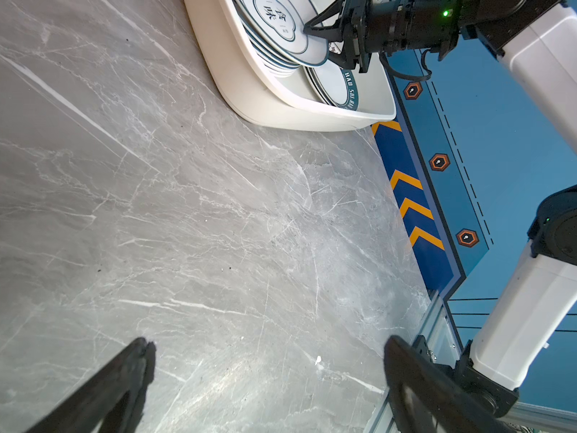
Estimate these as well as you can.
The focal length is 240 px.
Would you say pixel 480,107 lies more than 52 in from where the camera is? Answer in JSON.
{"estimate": false}
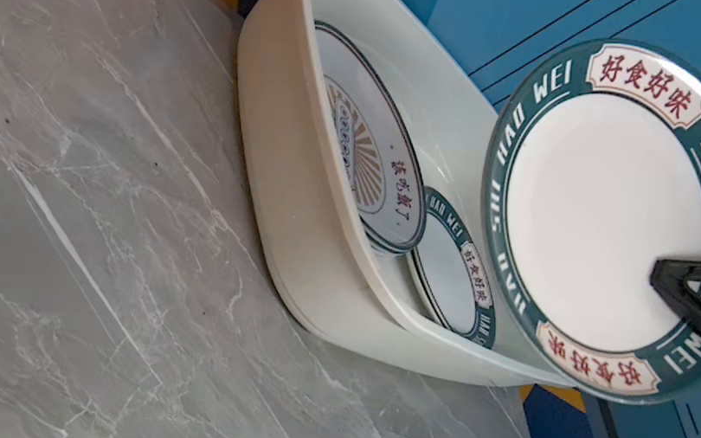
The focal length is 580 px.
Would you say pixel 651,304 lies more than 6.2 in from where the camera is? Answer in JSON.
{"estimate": true}
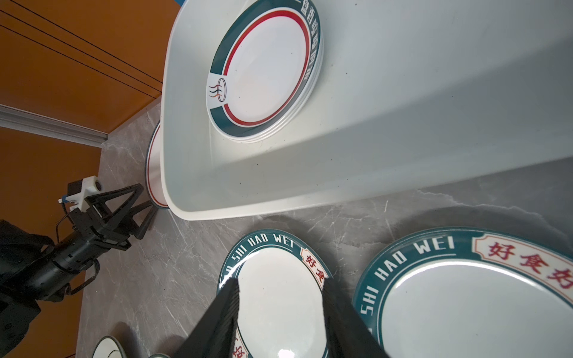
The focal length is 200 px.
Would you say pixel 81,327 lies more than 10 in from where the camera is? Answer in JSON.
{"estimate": true}
